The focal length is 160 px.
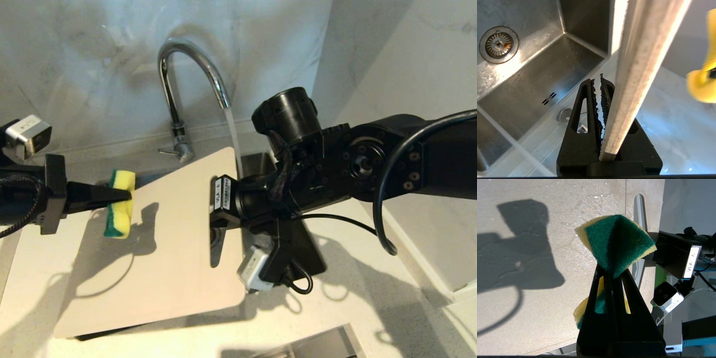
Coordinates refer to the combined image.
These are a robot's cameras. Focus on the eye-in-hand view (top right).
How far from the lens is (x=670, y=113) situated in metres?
0.646

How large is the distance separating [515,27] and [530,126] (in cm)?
30.3

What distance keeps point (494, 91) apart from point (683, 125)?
2.236 ft

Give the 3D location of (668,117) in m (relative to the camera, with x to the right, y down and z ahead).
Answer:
(0.271, 0.107, 0.637)

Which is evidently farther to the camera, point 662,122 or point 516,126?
point 662,122

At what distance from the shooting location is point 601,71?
0.613m

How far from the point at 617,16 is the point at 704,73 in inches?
14.51

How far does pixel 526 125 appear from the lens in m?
0.467

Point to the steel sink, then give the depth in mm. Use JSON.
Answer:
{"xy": [522, 82], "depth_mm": 530}

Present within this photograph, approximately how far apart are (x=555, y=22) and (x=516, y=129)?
39.9 centimetres

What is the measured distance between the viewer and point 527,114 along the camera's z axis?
0.481 metres

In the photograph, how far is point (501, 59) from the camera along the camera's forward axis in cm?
48.5

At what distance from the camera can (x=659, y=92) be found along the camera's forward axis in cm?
69.4

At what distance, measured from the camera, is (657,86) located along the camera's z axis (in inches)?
27.89

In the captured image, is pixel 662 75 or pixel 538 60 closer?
pixel 538 60

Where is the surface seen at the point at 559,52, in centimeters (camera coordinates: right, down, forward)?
(-14.4, -14.2, 60.4)

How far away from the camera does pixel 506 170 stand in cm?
44.6
